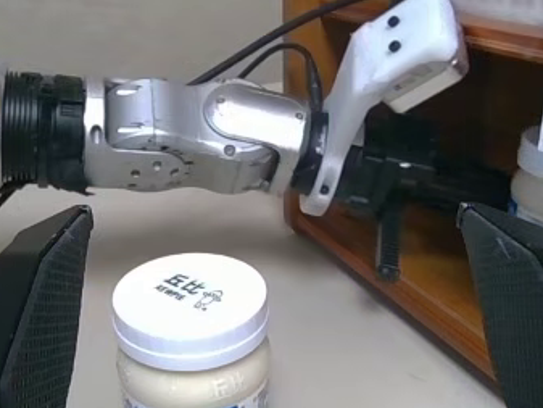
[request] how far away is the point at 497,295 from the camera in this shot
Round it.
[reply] approx. 10cm
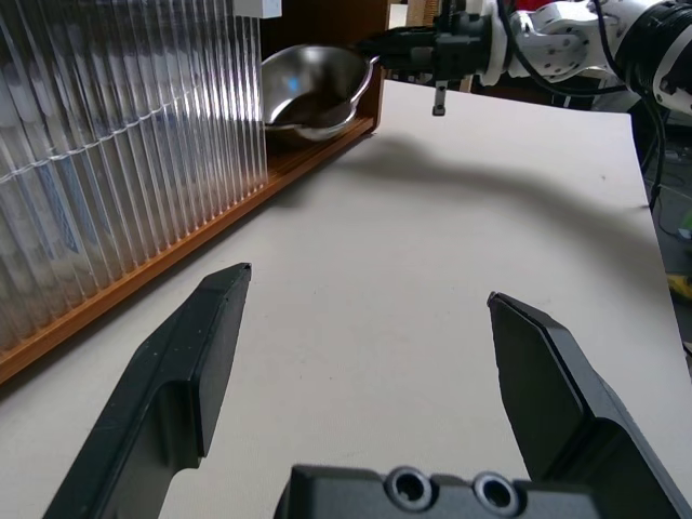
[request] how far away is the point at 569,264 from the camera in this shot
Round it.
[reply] approx. 31cm
